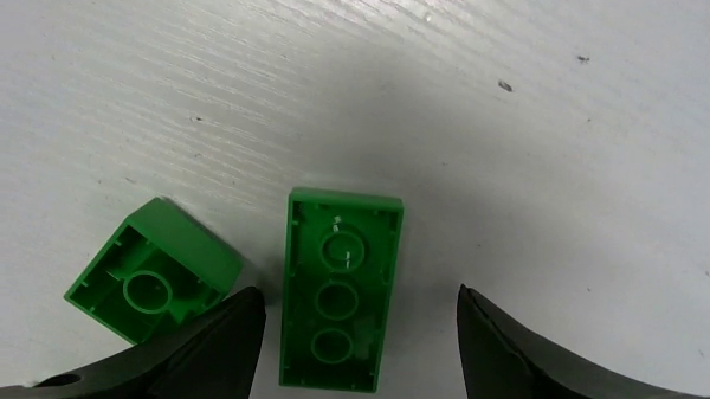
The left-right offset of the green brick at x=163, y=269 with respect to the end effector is 2.1 in to the left.
